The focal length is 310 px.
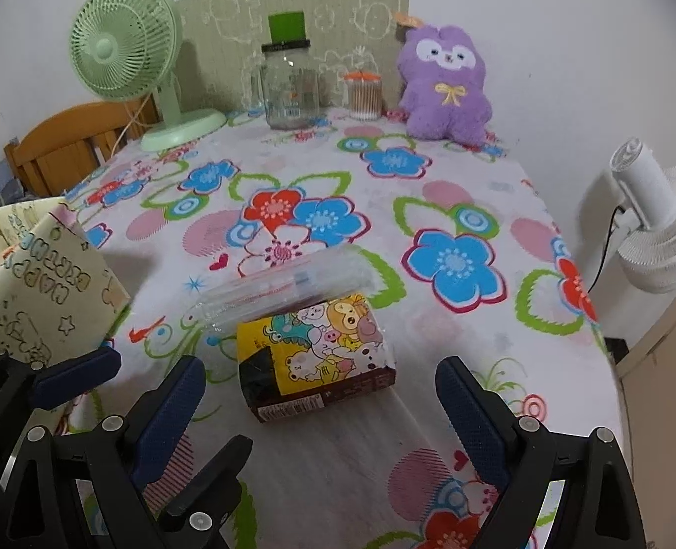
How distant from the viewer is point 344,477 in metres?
0.119

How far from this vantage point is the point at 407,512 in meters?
0.106

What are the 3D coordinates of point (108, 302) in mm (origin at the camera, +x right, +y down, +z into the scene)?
(-161, 20, 170)

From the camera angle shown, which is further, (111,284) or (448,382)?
(111,284)

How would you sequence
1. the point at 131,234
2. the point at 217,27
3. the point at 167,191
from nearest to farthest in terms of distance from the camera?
the point at 131,234 < the point at 167,191 < the point at 217,27

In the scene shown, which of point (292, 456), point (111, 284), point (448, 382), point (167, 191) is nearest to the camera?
point (448, 382)

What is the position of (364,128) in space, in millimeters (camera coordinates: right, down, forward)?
(41, -218, 419)

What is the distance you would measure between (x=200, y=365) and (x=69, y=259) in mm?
122

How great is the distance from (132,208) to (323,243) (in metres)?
0.241

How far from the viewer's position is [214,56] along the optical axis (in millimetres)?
459

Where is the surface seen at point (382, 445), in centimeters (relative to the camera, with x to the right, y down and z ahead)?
(2.3, 8.2, 13.0)

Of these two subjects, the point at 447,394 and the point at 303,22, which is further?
the point at 303,22

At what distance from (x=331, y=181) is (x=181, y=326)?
202mm

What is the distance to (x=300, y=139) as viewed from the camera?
15.45 inches

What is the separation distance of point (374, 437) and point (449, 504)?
5.2 cm

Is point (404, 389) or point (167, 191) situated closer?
point (404, 389)

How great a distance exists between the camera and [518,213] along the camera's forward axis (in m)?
0.264

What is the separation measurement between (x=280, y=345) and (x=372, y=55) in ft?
1.696

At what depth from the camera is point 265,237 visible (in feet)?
0.785

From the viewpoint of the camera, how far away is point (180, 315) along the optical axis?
0.187m

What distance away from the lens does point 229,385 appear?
0.153 m

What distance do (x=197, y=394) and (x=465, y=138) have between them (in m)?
0.427

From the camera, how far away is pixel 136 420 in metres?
0.066
